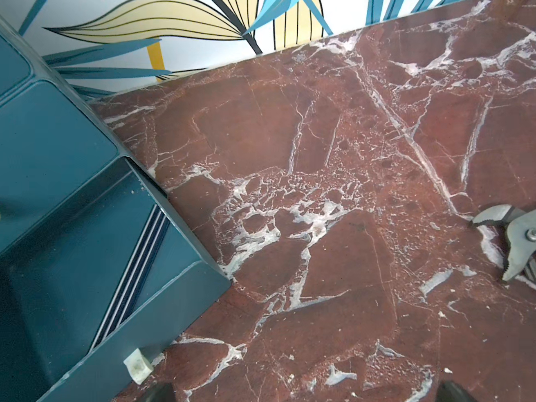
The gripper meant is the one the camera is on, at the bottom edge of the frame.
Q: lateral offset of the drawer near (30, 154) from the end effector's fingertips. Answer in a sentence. For the fingers to line up with the drawer near (30, 154), the hand should shift 0.203 metres to the left.
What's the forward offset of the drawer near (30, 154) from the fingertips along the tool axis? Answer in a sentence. The axial distance from the jaws to the drawer near (30, 154) is 0.144 metres.
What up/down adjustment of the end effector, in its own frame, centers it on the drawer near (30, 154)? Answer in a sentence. In the gripper frame, the vertical correction needed to align with the drawer near (30, 154) is 0.050 metres up.
